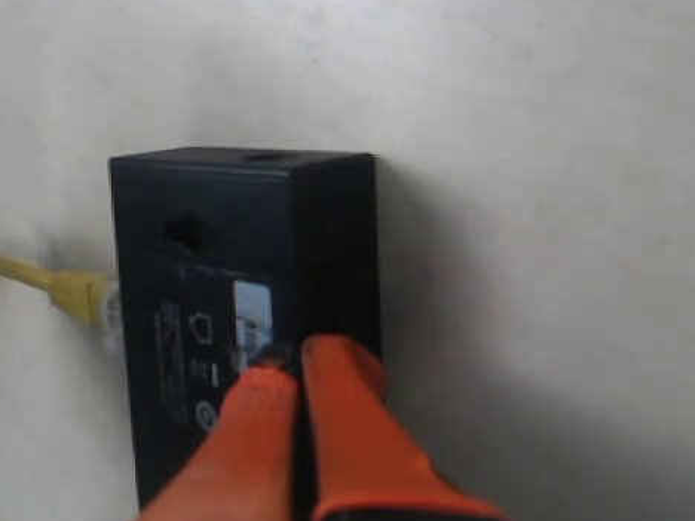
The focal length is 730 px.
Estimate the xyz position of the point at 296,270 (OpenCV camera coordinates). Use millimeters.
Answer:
(-8, 2, 108)

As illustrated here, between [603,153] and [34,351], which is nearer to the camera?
[603,153]

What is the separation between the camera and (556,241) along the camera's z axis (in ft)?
0.366

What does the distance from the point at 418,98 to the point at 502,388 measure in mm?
49

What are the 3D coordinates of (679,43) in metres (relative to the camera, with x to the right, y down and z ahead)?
(0.042, -0.028, 0.095)

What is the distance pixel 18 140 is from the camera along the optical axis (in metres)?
0.208

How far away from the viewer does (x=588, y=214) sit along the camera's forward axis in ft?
0.353

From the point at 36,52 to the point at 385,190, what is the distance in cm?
12.0

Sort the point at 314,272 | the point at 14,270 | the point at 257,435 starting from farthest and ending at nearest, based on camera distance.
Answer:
1. the point at 14,270
2. the point at 314,272
3. the point at 257,435

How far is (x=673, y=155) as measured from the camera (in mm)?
99

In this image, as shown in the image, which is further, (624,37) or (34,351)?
(34,351)

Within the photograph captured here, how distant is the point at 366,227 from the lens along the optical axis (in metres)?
0.127

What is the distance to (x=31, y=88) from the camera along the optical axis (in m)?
0.198

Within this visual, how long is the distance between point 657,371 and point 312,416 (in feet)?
0.161

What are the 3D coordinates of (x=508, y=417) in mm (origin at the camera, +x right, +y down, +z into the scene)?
(26, 25, 124)

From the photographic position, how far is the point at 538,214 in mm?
112

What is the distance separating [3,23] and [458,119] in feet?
0.490

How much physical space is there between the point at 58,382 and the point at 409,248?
14.1cm

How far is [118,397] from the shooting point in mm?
201

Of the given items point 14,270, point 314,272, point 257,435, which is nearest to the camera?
point 257,435

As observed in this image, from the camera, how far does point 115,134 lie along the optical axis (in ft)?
0.580

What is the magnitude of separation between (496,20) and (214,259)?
0.189 ft
